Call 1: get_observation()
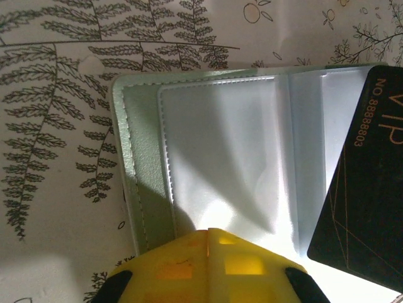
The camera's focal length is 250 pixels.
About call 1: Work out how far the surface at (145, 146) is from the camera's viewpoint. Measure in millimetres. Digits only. 81
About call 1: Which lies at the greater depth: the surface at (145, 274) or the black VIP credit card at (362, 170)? black VIP credit card at (362, 170)
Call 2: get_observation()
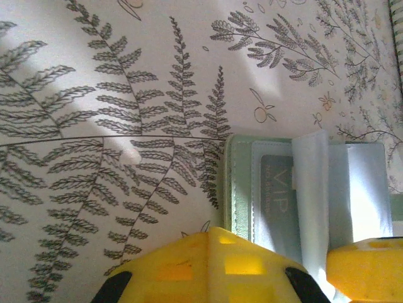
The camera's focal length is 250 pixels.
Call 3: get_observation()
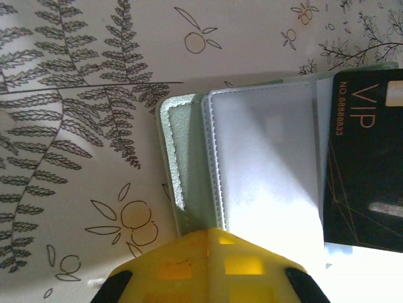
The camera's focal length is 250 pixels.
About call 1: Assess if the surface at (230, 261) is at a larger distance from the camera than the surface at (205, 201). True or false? False.
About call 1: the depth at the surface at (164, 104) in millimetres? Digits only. 83
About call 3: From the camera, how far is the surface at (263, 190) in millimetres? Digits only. 99
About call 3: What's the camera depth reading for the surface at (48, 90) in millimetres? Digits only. 72
